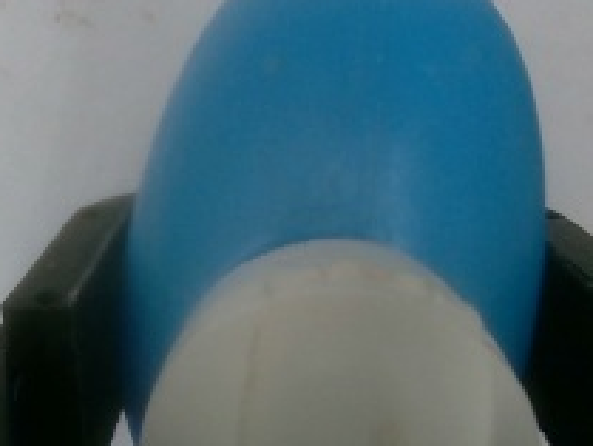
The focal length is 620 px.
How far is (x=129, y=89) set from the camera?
0.739 ft

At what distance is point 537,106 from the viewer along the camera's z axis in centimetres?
23.0

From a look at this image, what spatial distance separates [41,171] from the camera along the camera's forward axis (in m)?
0.231

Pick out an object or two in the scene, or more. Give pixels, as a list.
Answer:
- white cap (339, 410)

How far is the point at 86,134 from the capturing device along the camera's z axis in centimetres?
22.9

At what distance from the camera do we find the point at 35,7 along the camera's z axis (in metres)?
0.218

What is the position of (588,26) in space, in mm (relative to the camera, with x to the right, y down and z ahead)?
(103, -69, 224)

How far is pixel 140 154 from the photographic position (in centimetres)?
23.1

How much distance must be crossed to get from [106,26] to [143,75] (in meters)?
0.022

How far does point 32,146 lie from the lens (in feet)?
0.753

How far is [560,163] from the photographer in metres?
0.235

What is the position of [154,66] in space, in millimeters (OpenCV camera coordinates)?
(-53, -58, 224)
